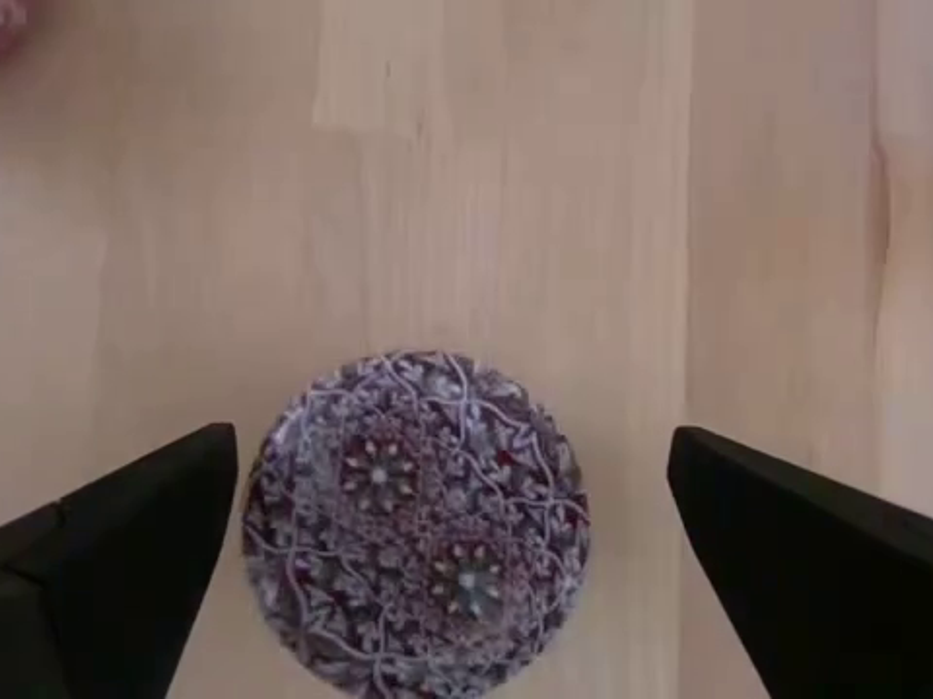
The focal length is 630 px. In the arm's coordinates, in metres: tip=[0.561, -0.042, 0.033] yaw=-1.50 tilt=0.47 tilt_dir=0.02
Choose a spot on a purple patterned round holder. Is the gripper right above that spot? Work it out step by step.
Purple patterned round holder: pixel (414, 515)
Where the gripper would land: (462, 454)
Error right in the picture ~ -0.009 m
Error up in the picture ~ -0.010 m
Picture right, in the arm's axes = (cos(yaw), sin(yaw)) = (cos(-1.50), sin(-1.50)) = (0.071, -0.997)
Picture up, in the arm's axes = (-sin(yaw), cos(yaw)) = (0.997, 0.071)
Move = error right * picture right + error up * picture up = -0.009 * (0.071, -0.997) + (-0.010) * (0.997, 0.071) = (-0.011, 0.008) m
Target = tip + move = (0.561, -0.042) + (-0.011, 0.008) = (0.550, -0.034) m
Length of the move = sqrt((-0.011)**2 + 0.008**2) = 0.014 m
Lined up (within 0.02 m)? 0.014 < 0.02, so yes
